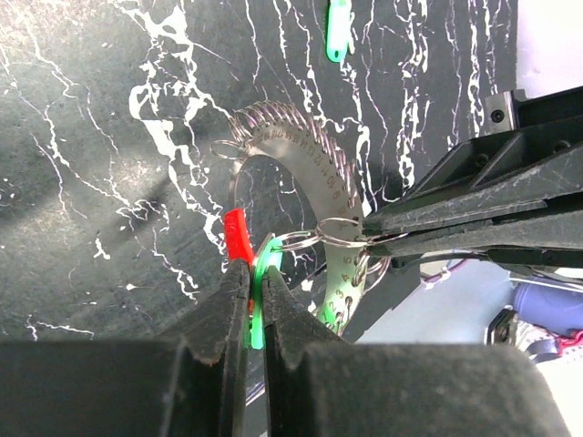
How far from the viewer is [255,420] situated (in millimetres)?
377

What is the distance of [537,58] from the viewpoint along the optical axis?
1.982 feet

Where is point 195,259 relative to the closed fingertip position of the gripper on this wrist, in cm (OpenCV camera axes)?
(-5.9, 1.2, 14.5)

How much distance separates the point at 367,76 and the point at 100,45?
0.241m

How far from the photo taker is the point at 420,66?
0.426m

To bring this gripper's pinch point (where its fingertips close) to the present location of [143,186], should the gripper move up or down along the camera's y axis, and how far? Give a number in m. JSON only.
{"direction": "up", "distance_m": 0.040}

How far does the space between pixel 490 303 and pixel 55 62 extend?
75.5cm

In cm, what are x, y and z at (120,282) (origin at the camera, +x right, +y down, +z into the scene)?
(-11.6, 4.3, 25.7)

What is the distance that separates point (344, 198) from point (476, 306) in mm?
621

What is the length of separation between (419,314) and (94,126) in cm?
48.1

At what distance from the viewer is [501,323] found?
2.489 ft

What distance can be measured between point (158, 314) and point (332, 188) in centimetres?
18.2

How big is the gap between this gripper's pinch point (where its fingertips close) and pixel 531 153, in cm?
12.1

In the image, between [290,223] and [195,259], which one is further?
[290,223]

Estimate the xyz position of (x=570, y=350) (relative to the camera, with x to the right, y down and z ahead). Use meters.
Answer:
(0.496, 0.235, 0.733)

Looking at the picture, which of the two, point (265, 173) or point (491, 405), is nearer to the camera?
point (491, 405)

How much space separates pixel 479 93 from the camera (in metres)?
0.527

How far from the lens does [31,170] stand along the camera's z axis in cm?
20.8

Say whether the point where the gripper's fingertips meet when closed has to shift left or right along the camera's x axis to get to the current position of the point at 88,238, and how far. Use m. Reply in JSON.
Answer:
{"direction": "left", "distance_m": 0.113}

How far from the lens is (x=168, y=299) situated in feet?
0.934

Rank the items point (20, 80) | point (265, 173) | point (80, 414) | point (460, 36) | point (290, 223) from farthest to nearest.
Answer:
point (460, 36), point (290, 223), point (265, 173), point (20, 80), point (80, 414)

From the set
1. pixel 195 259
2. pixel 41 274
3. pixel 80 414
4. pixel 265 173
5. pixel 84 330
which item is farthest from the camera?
pixel 265 173

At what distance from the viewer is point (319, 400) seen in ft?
0.104

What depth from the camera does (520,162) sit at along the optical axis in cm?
16.6

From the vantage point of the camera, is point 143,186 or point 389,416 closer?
point 389,416

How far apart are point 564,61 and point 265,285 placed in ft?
2.176

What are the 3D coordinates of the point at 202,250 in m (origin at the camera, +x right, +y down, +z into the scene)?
(-0.068, 0.025, 0.296)
